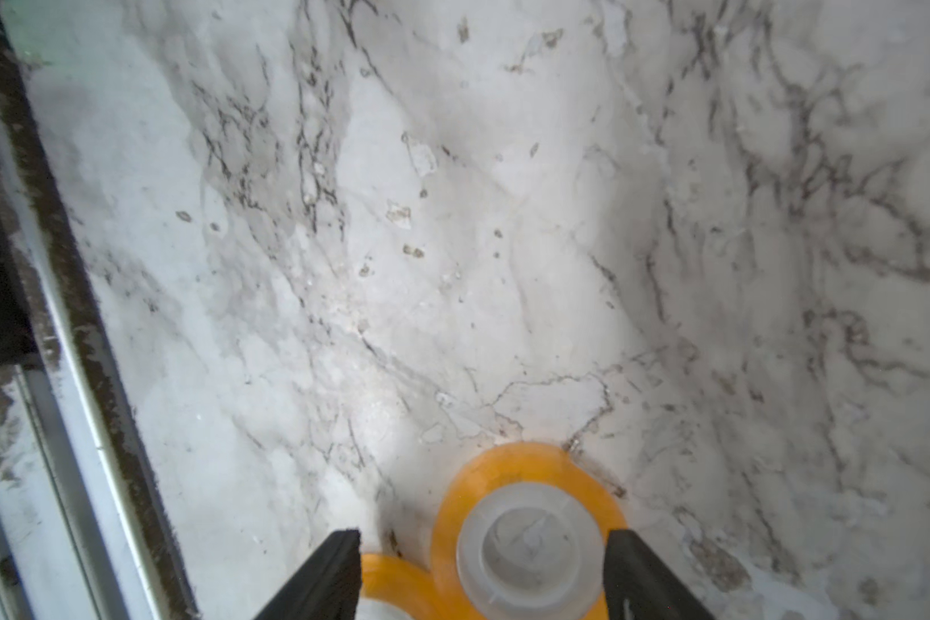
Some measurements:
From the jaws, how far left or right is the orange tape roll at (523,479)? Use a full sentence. The off-center distance of the orange tape roll at (523,479) from the gripper centerline is 13 mm right.
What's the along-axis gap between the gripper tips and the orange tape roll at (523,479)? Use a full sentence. Along the gripper's pointing direction, the orange tape roll at (523,479) lies ahead of the fingertips by 12 mm.
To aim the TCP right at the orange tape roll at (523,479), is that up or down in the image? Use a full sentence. In the gripper's camera frame, the direction toward the orange tape roll at (523,479) is up.
